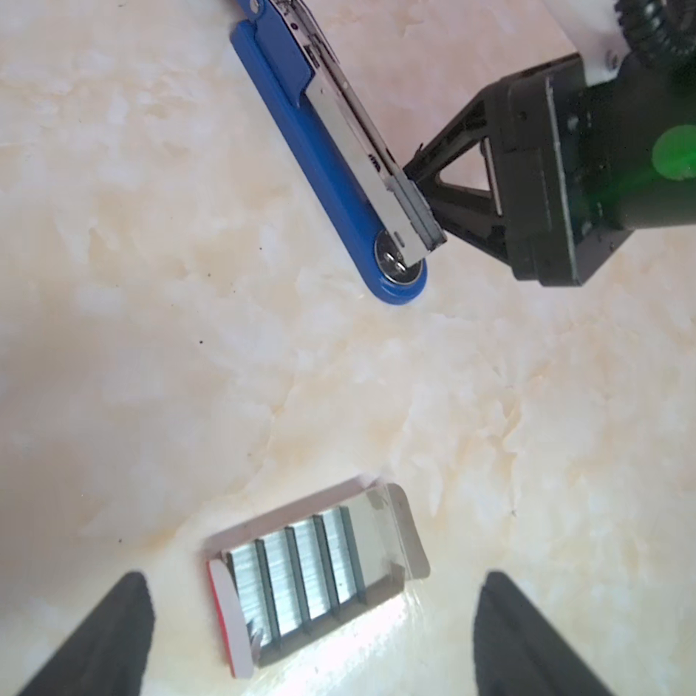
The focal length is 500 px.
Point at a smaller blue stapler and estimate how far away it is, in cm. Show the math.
Pixel: (376, 205)
Opposite edges: (261, 97), (334, 56)
Apparent size = sqrt((334 - 261)^2 + (97 - 56)^2) = 84 px
True size: about 3.9 cm
Distance = focal length * true size / apparent size = 500 * 3.9 / 84 = 23.2 cm
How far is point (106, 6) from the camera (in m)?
0.22
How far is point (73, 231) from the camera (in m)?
0.19
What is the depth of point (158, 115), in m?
0.22
